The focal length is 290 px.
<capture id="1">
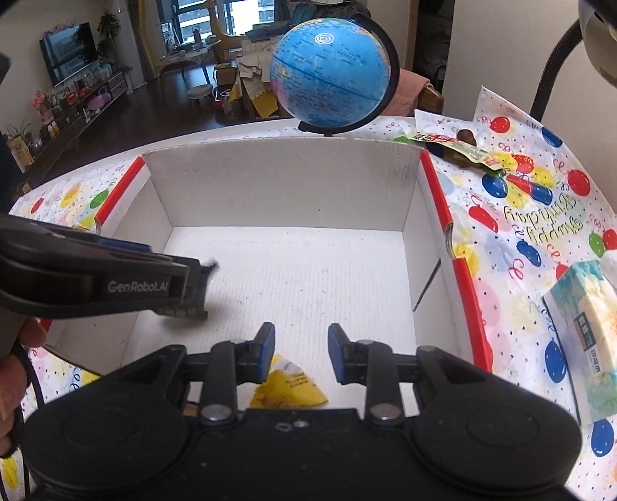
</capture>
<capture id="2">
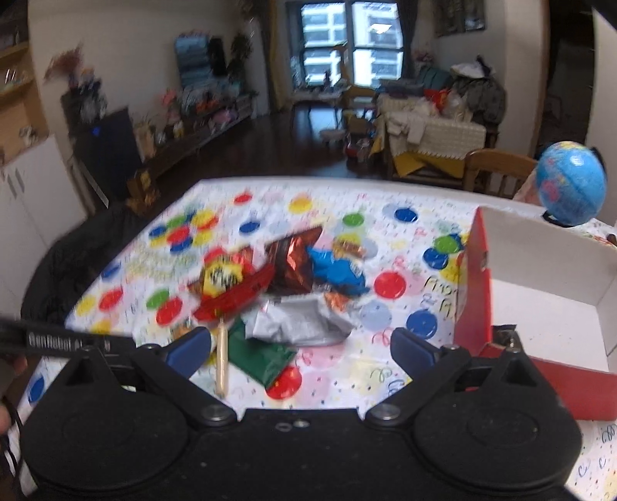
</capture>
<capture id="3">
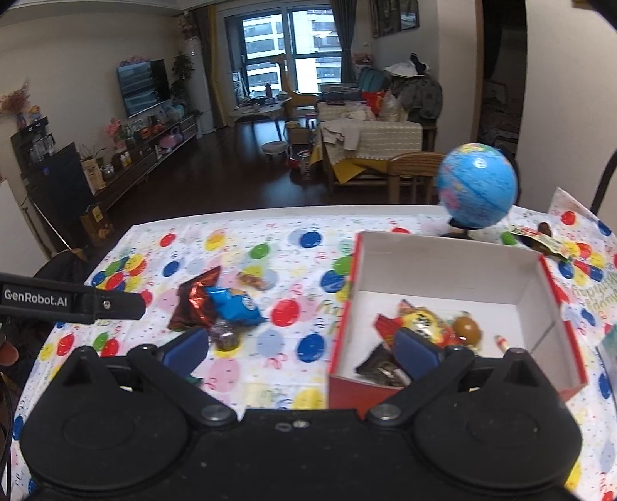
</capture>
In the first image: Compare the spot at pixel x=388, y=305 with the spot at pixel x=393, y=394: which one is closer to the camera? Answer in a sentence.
In the comparison between the spot at pixel x=388, y=305 and the spot at pixel x=393, y=394, the closer to the camera is the spot at pixel x=393, y=394.
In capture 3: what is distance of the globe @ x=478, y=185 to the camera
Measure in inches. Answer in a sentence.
The globe @ x=478, y=185 sits 13.1 inches from the camera.
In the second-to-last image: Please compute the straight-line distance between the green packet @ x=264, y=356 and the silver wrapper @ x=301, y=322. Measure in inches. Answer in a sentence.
The 3D distance between the green packet @ x=264, y=356 and the silver wrapper @ x=301, y=322 comes to 2.1 inches.
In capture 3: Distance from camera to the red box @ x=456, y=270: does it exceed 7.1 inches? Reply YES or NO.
YES.
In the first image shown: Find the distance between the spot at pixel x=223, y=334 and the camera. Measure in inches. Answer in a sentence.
The estimated depth of the spot at pixel x=223, y=334 from the camera is 9.4 inches.
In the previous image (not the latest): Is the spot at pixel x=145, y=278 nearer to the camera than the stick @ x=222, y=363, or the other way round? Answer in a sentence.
Of the stick @ x=222, y=363 and the spot at pixel x=145, y=278, the shallower in depth is the stick @ x=222, y=363.
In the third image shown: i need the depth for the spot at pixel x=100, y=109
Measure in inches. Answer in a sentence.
As far as I can tell, the spot at pixel x=100, y=109 is 84.0 inches from the camera.
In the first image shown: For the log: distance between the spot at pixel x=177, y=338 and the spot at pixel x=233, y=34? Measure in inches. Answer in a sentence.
As the crow flies, the spot at pixel x=177, y=338 to the spot at pixel x=233, y=34 is 187.5 inches.
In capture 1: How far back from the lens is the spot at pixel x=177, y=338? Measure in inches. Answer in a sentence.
The depth at the spot at pixel x=177, y=338 is 9.4 inches.
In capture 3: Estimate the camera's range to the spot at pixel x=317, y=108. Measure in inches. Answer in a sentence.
The spot at pixel x=317, y=108 is at a depth of 94.5 inches.
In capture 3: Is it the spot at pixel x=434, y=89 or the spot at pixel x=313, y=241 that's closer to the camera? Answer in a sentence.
The spot at pixel x=434, y=89 and the spot at pixel x=313, y=241 differ in depth, and the closer of them is the spot at pixel x=313, y=241.
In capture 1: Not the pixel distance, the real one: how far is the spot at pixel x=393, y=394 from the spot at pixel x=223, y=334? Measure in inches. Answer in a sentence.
The distance of the spot at pixel x=393, y=394 from the spot at pixel x=223, y=334 is about 7.9 inches.
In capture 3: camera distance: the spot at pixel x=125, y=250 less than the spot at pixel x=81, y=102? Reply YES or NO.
YES.
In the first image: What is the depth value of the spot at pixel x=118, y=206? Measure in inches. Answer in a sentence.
The spot at pixel x=118, y=206 sits 8.4 inches from the camera.
